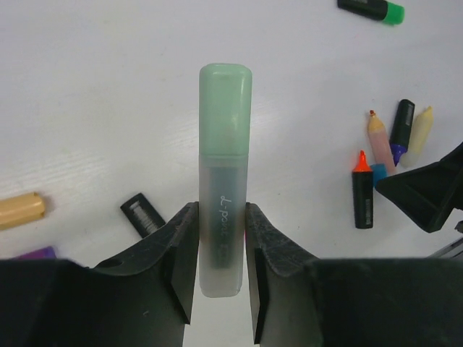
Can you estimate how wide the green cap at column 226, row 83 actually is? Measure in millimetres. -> It measures about 22 millimetres.
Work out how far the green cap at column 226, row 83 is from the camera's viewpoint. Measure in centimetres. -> 11.7 centimetres.
